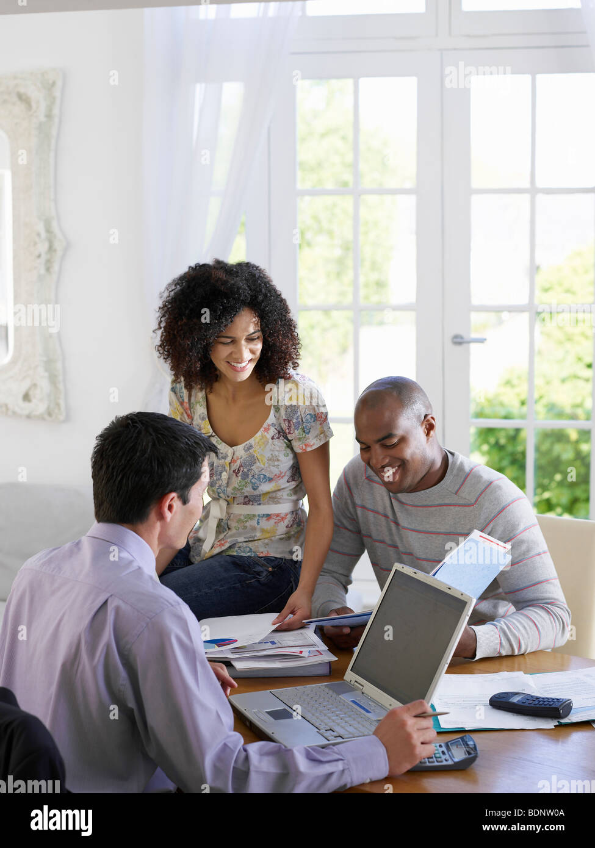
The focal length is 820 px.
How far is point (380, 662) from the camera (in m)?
1.318
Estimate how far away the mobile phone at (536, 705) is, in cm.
131.2
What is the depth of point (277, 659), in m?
1.502
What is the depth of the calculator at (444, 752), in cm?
116.5
